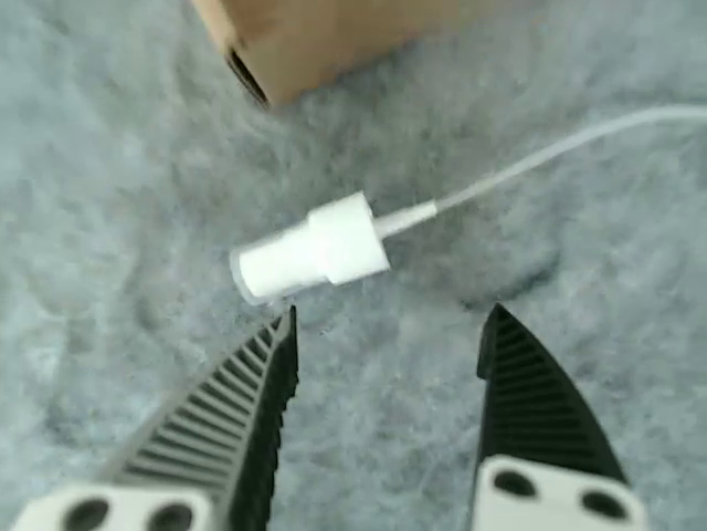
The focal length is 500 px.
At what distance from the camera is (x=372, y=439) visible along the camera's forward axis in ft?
0.490

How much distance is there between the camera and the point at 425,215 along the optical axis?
0.455 ft

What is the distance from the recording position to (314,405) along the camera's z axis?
14.9cm

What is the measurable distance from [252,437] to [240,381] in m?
0.016

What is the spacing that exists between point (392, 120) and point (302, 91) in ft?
0.088

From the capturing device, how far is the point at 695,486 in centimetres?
14.8

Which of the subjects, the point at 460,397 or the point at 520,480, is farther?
the point at 460,397

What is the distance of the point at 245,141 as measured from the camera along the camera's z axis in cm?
14.5

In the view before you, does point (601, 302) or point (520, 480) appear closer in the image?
point (520, 480)

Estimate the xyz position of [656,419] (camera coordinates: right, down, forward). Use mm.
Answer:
(90, 44, 147)

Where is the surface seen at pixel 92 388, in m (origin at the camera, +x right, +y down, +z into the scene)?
(-0.078, 0.036, 0.151)

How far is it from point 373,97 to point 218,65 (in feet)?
0.150

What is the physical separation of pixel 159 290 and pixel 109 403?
0.038m

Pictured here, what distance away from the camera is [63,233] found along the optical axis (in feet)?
0.484

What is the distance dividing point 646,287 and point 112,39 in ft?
0.558

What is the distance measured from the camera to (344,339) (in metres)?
0.148

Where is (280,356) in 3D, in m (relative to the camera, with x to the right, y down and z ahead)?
(-0.016, 0.020, 0.112)

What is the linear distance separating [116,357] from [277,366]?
0.068 meters

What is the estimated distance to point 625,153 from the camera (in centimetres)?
14.3

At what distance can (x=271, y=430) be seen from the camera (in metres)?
0.100
